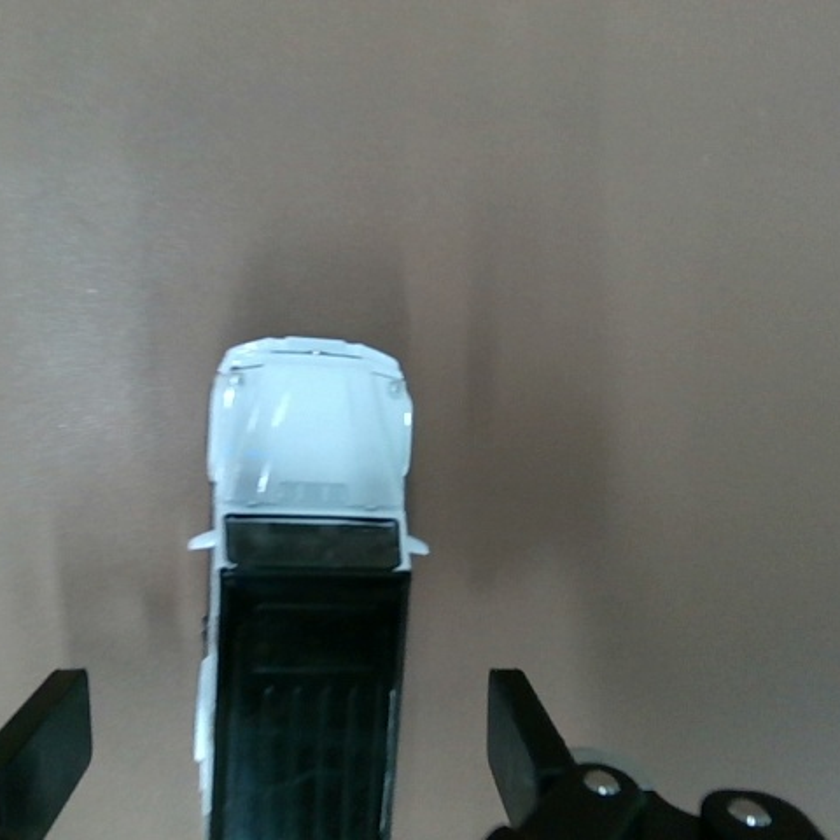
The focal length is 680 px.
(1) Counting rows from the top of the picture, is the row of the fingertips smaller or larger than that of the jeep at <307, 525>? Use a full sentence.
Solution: The row number is larger for the fingertips.
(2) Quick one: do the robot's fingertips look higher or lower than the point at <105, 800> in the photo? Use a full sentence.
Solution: In the photo, the robot's fingertips appear higher than the point at <105, 800>.
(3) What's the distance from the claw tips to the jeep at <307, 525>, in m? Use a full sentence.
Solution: The jeep at <307, 525> lies roughly 0.04 m from the fingertips.
